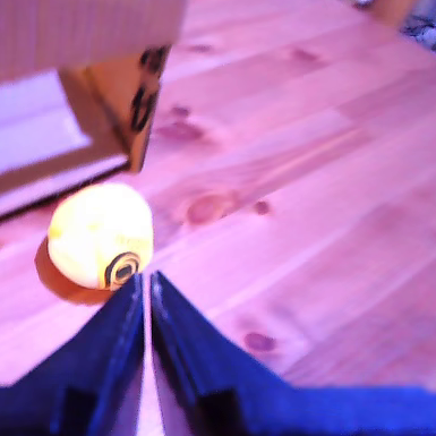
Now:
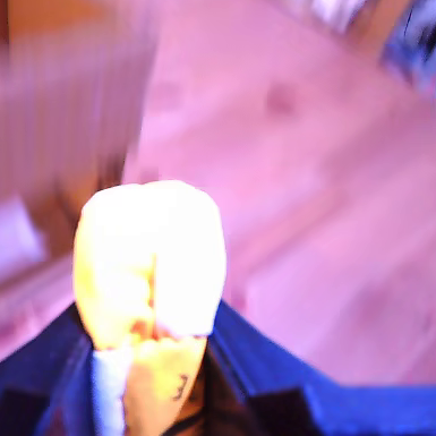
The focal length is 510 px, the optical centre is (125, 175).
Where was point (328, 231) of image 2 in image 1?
[349, 158]
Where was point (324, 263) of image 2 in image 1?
[344, 182]
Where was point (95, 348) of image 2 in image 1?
moved
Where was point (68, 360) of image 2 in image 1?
on the gripper
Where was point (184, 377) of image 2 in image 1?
moved
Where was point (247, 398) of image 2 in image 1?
on the gripper
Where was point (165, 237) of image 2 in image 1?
out of view
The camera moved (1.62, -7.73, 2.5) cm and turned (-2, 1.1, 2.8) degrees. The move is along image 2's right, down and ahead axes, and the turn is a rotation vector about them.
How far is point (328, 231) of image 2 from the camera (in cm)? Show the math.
Same point in image 1: (349, 158)
Lens distortion: small
Without the rotation = (349, 158) rotated by (2, -1.1, -2.8) degrees = (336, 130)
Parallax in y = 130 - 231 = -101 px
Pixels from centre = 130 - 175 = -45 px
Depth = (focal length · move down - pixels from centre · move ahead) / parallax = (510 · (-7.73) - (-45) · 2.5) / (-101) = (-3942.3 - (-112.5)) / (-101) = -3829.8 / (-101) = 37.9 cm
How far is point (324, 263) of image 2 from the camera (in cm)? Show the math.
Same point in image 1: (344, 182)
Lens distortion: small
Without the rotation = (344, 182) rotated by (2, -1.1, -2.8) degrees = (332, 154)
Parallax in y = 154 - 263 = -109 px
Pixels from centre = 154 - 175 = -21 px
Depth = (focal length · move down - pixels from centre · move ahead) / parallax = (510 · (-7.73) - (-21) · 2.5) / (-109) = (-3942.3 - (-52.5)) / (-109) = -3889.8 / (-109) = 35.7 cm
